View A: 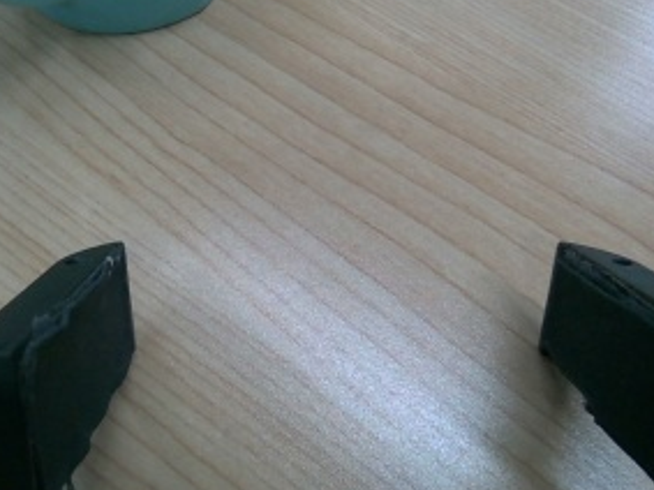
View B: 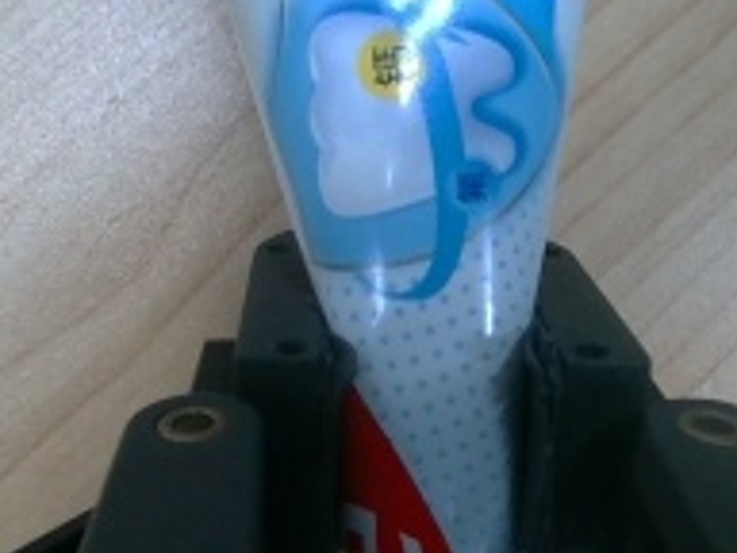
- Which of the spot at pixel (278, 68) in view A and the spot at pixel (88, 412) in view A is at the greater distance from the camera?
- The spot at pixel (278, 68) in view A.
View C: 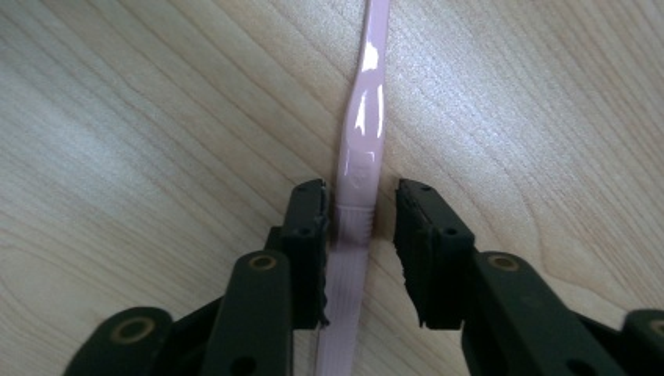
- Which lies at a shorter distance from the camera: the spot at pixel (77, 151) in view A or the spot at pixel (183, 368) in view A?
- The spot at pixel (183, 368) in view A.
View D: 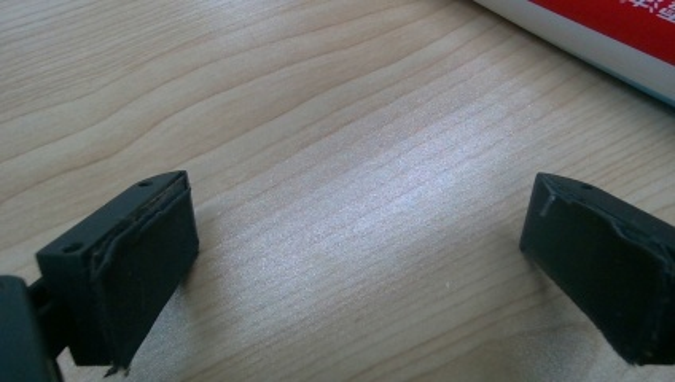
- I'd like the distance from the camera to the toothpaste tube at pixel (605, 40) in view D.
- 11.1 centimeters.
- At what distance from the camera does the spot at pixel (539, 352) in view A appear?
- 10.4 centimeters.
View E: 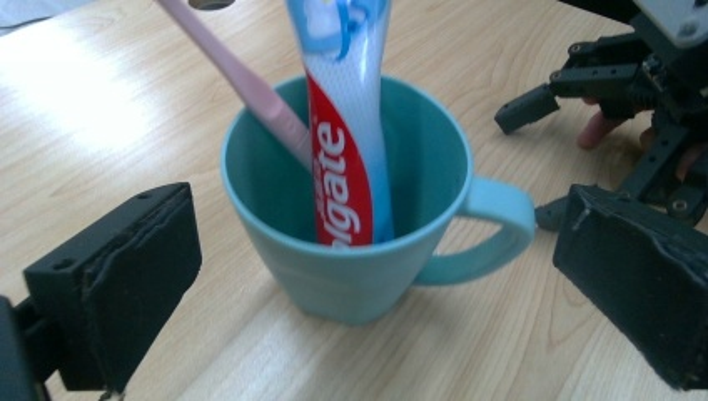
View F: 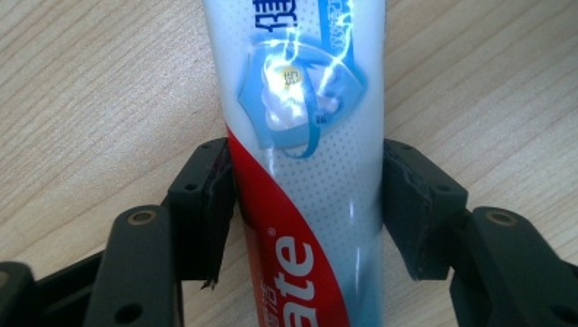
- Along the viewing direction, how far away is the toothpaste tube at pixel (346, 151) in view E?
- 12.4 centimeters.
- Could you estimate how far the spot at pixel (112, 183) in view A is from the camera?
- 11.7 centimeters.
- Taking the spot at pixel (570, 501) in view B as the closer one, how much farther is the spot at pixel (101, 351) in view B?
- 3.8 centimeters.
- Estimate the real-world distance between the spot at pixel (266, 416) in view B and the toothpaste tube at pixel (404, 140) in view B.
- 2.9 centimeters.
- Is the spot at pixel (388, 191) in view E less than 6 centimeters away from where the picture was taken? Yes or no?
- No.
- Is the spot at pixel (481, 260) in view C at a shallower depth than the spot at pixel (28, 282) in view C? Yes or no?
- Yes.
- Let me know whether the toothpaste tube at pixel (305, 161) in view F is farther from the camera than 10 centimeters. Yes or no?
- No.
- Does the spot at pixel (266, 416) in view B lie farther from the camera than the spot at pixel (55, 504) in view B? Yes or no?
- No.
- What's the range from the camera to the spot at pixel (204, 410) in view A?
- 9.5 centimeters.
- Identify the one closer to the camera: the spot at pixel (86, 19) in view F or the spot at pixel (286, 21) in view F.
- The spot at pixel (286, 21) in view F.
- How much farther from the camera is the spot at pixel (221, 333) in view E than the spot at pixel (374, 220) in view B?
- 10.9 centimeters.
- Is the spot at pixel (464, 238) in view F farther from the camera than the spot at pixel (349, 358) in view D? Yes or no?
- No.
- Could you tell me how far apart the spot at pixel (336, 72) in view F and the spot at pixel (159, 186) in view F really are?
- 7.3 centimeters.
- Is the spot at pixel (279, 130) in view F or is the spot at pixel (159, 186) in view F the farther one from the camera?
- The spot at pixel (159, 186) in view F.
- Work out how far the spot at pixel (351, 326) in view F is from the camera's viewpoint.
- 7.9 centimeters.
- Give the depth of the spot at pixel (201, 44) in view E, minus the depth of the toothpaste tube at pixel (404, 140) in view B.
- 3.9 centimeters.
